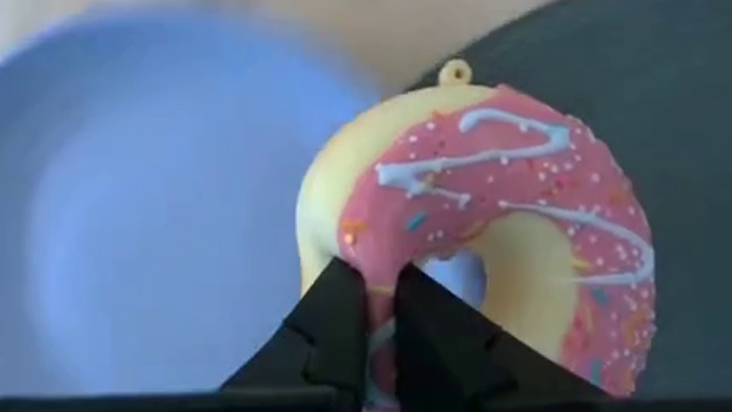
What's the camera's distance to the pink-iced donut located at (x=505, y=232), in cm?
11.1 cm

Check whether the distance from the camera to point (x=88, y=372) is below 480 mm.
yes

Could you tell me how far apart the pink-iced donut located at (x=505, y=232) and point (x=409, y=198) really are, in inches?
1.0 in

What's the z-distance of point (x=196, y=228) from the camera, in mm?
192 mm

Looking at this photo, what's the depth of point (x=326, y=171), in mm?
103 mm

